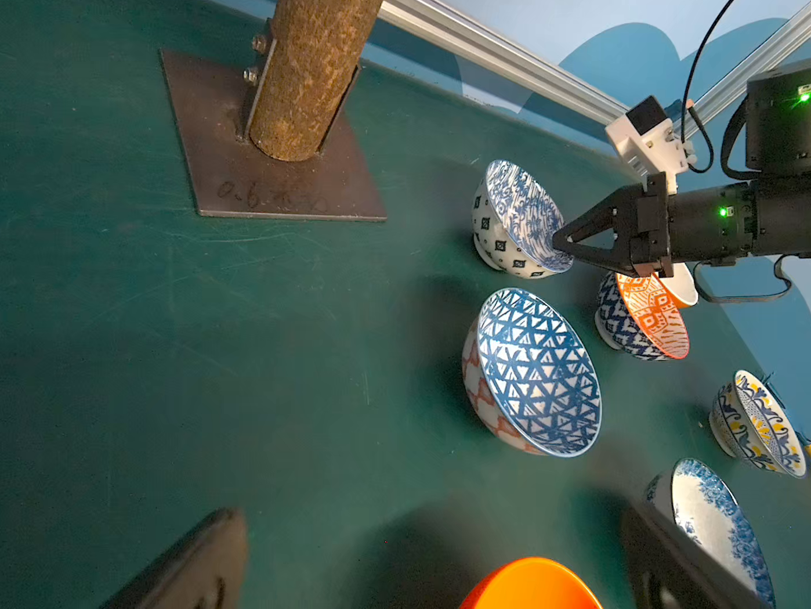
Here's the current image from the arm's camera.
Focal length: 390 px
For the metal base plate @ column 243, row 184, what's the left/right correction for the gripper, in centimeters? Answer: 12.9 cm to the left
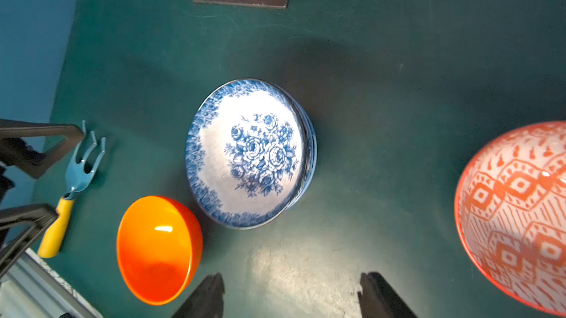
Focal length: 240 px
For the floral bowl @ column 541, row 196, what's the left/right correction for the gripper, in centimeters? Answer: 20.0 cm to the right
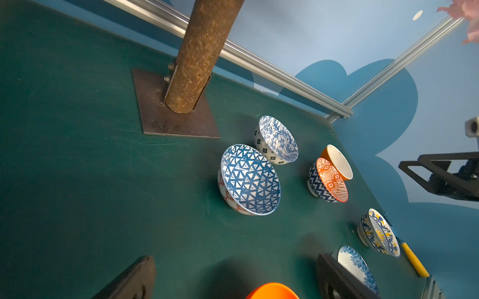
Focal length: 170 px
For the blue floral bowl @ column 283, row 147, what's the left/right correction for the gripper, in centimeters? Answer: 11.3 cm to the right
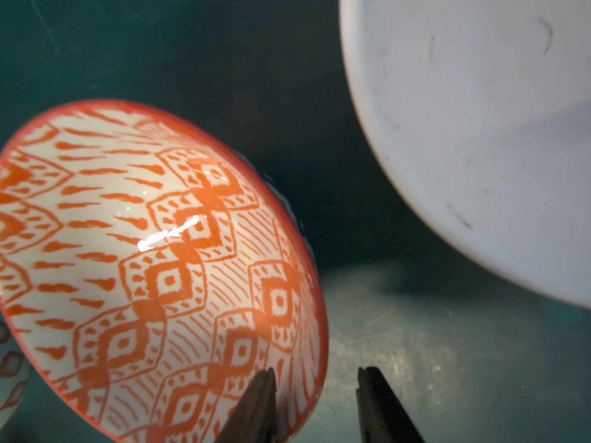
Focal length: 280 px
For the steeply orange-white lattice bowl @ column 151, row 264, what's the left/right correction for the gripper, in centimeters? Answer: 7.7 cm to the left
